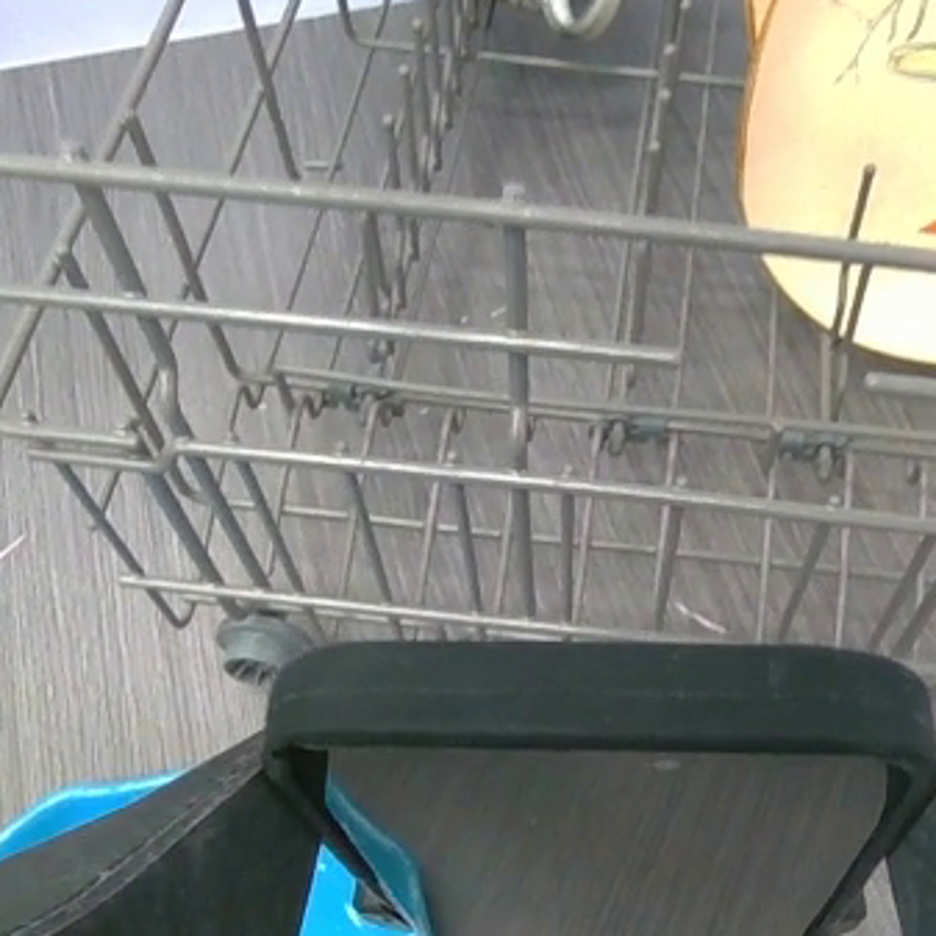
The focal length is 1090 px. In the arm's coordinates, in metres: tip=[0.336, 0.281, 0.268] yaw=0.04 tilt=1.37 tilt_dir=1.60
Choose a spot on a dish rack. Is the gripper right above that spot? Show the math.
Dish rack: pixel (437, 331)
Going straight down, the gripper lands at: (597, 760)
Error right in the picture: about -0.037 m
Error up in the picture: about 0.126 m
Picture right, in the arm's axes = (cos(yaw), sin(yaw)) = (cos(0.04), sin(0.04)) = (0.999, 0.040)
Picture up, in the arm's axes = (-sin(yaw), cos(yaw)) = (-0.040, 0.999)
Move = error right * picture right + error up * picture up = -0.037 * (0.999, 0.040) + 0.126 * (-0.040, 0.999) = (-0.042, 0.124) m
New position = tip + move = (0.336, 0.281) + (-0.042, 0.124) = (0.294, 0.405) m
Length of the move = sqrt((-0.042)^2 + 0.124^2) = 0.131 m
Lined up (within 0.02 m)? 0.131 >= 0.02, so no
